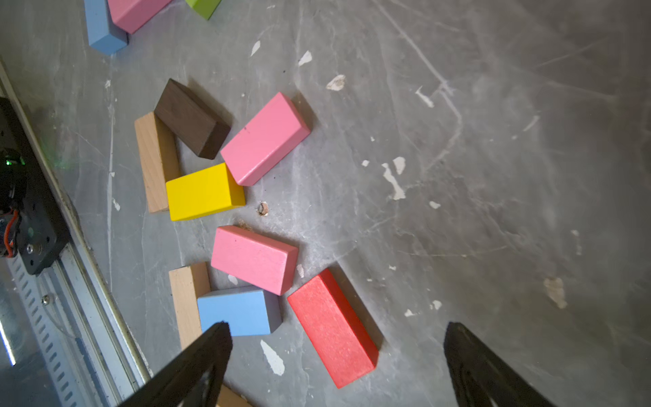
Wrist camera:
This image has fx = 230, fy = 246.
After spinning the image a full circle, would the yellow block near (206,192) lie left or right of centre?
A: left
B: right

A

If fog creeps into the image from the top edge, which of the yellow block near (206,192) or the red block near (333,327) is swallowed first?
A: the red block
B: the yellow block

B

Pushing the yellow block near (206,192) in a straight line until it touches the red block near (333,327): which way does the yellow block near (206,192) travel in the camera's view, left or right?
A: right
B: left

A

